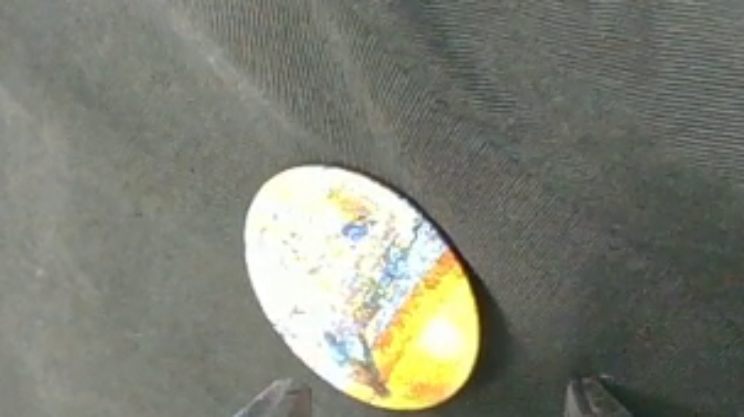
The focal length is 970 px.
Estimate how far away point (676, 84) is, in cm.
11.4
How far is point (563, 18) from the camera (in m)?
0.117
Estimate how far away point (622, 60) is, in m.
0.116
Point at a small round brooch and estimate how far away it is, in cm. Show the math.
Position in the image: (364, 288)
Endpoints: (262, 187), (463, 388)
Span in the image = sqrt((463 - 262)^2 + (388 - 187)^2) = 284 px
True span ≈ 4.7 cm
Distance from the camera = focal length * true span / span in the image = 970 * 4.7 / 284 = 16.1 cm
